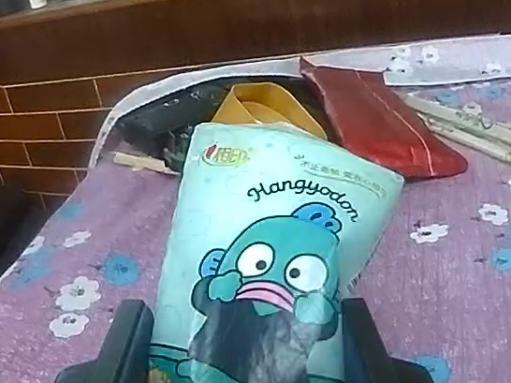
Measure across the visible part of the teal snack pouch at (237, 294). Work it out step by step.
True size ≈ 3.8 cm
Opposite edges: (160, 280), (340, 313)
Size in the image = √((340 - 160)² + (313 - 280)²) = 183 px
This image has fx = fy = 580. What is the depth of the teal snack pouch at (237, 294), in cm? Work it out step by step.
Distance from the camera = focal length · true size / size in the image = 580 · 3.8 / 183 = 12.0 cm
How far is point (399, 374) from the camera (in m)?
0.092
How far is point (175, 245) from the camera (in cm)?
12.6
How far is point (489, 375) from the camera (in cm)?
21.4
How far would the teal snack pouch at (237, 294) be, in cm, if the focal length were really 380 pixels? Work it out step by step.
Distance from the camera = focal length · true size / size in the image = 380 · 3.8 / 183 = 7.9 cm
